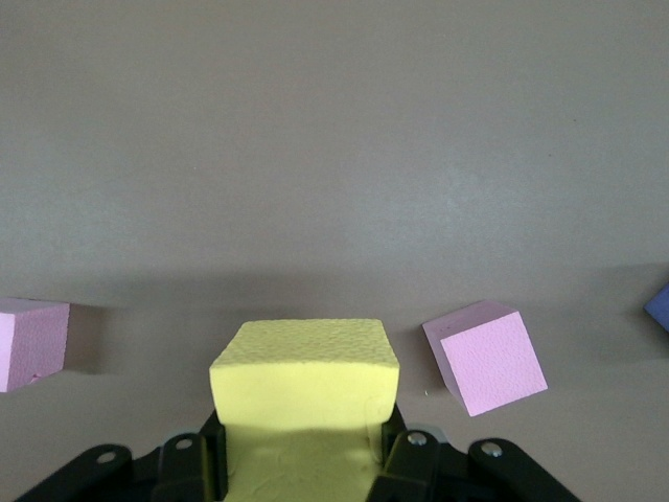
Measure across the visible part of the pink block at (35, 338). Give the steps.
Actual size ≈ 6.5 cm
Edges: (35, 300), (35, 380)
Size in pixels = 380 - 300 = 80 px
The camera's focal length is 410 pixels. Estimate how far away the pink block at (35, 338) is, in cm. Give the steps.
Distance from the camera = focal length × actual size / size in pixels = 410 × 6.5 / 80 = 33.3 cm
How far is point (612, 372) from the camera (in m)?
0.345
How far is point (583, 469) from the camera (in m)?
0.347
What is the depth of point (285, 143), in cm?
35.0
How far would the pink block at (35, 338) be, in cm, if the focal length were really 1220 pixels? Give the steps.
Distance from the camera = focal length × actual size / size in pixels = 1220 × 6.5 / 80 = 99.1 cm
